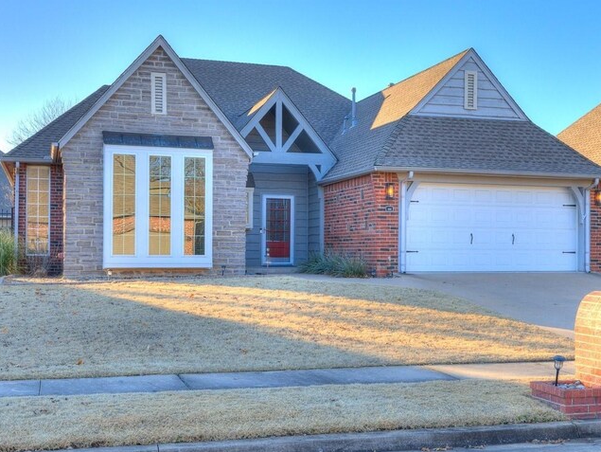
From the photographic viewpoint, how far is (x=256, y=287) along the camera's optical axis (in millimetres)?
15762

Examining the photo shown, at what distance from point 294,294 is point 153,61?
7.11 metres

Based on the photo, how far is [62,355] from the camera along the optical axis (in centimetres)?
1078

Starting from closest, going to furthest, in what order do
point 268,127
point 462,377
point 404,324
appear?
1. point 462,377
2. point 404,324
3. point 268,127

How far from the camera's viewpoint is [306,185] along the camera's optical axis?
23.8 meters

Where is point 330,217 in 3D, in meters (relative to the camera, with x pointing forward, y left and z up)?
(22.05, -0.83, 0.23)

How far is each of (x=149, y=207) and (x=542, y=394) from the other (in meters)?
11.7

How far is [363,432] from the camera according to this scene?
7.24m

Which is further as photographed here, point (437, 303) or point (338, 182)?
point (338, 182)

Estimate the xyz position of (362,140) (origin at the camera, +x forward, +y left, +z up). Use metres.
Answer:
(21.99, -1.69, 2.34)

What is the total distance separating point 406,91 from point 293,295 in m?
10.2

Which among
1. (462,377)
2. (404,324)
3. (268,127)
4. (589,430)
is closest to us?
(589,430)

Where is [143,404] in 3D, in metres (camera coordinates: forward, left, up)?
(8.04, 1.53, -1.74)

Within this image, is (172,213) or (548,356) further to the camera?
(172,213)

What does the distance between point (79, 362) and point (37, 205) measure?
1124 centimetres

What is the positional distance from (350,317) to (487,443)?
6082 mm

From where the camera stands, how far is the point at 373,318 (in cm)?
1330

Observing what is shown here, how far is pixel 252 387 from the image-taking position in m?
9.08

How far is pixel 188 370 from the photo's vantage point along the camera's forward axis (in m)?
10.1

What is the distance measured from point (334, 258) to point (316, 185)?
3.81 metres

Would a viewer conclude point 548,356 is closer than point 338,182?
Yes

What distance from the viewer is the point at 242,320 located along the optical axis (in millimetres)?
12944

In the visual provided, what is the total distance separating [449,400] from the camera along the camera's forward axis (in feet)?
27.1
